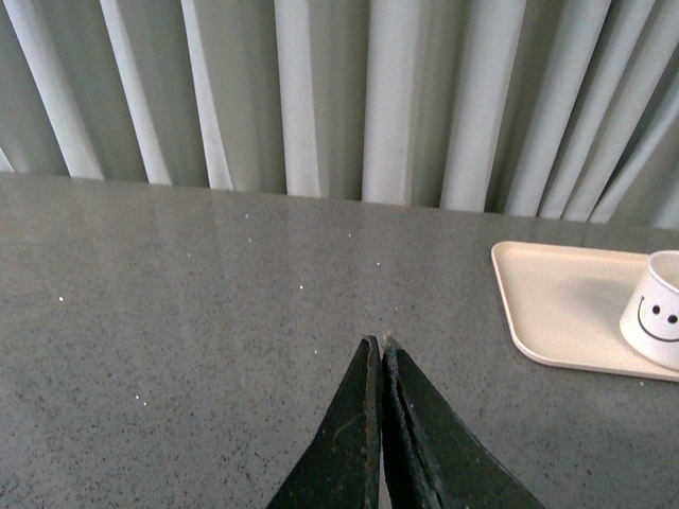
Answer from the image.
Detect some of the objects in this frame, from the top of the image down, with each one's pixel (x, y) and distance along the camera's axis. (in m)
1. beige tray: [563, 306]; 0.480 m
2. white smiley face cup: [649, 321]; 0.400 m

